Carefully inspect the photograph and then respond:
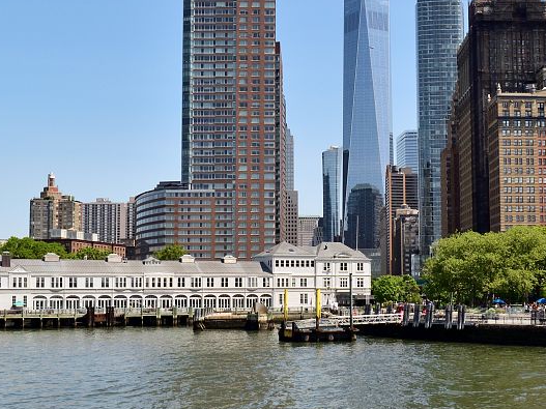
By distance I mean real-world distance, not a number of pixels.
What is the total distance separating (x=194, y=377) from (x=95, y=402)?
42.3 ft

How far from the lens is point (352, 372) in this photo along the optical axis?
68.6 m

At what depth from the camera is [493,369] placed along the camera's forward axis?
67572 millimetres

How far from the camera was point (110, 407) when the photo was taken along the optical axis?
51.4m

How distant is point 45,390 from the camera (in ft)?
196

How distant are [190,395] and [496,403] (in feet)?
66.0

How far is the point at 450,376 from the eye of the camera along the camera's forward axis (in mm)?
63691

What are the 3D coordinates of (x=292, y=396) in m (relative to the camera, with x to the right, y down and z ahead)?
(1.35, 12.72, 54.98)

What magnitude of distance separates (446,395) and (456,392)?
3.95 feet

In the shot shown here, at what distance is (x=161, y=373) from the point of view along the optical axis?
6859cm

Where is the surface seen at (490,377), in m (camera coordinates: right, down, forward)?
(16.58, 13.21, 61.85)

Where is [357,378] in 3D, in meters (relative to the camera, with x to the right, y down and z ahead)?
(6.63, 13.54, 63.97)

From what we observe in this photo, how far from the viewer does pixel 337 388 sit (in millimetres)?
58211

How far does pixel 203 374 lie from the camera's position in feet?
221

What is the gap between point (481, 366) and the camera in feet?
231
